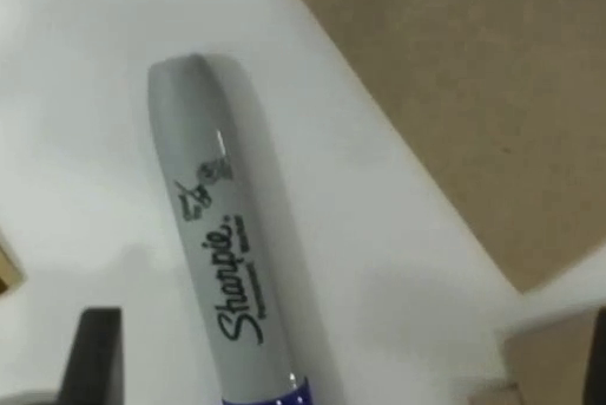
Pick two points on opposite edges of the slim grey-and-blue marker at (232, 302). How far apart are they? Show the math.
Physical span ≈ 1.8 cm
Endpoints: (202, 312), (272, 291)
Span in the image = √((272 − 202)² + (312 − 291)²) = 73 px
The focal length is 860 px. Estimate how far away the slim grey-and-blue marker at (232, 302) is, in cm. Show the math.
Distance = focal length × physical span ÷ span in the image = 860 × 1.8 ÷ 73 = 21.2 cm
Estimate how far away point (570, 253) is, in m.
0.216
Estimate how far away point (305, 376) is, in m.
0.232
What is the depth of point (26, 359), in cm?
23.7
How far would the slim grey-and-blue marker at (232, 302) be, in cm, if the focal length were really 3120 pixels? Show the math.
Distance = focal length × physical span ÷ span in the image = 3120 × 1.8 ÷ 73 = 76.9 cm
